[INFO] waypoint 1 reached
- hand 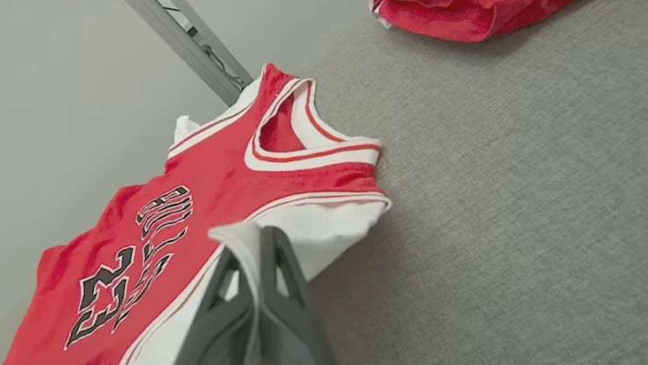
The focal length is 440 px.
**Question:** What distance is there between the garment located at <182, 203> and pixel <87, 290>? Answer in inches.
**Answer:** 5.0 inches

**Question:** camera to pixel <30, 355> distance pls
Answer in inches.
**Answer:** 14.3 inches

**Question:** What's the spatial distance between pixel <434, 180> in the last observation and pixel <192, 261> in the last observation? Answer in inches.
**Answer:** 6.5 inches

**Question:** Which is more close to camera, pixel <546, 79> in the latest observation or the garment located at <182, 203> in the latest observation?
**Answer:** pixel <546, 79> in the latest observation

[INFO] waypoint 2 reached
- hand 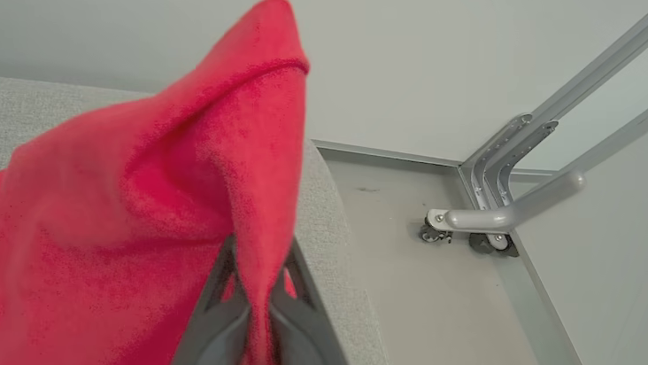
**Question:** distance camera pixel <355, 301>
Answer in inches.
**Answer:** 13.1 inches

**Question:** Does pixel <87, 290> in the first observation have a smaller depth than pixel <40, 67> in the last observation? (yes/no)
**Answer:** yes

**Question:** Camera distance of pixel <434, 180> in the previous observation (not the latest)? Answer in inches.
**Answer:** 9.4 inches

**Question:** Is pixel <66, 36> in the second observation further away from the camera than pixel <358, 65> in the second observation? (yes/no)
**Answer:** no

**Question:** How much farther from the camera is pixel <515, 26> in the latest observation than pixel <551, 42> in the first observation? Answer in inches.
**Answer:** 17.4 inches

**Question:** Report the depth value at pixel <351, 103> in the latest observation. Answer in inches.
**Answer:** 30.7 inches

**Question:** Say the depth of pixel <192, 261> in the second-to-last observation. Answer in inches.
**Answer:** 11.4 inches

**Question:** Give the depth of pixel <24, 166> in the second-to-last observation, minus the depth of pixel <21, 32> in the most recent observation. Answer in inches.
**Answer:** 8.5 inches

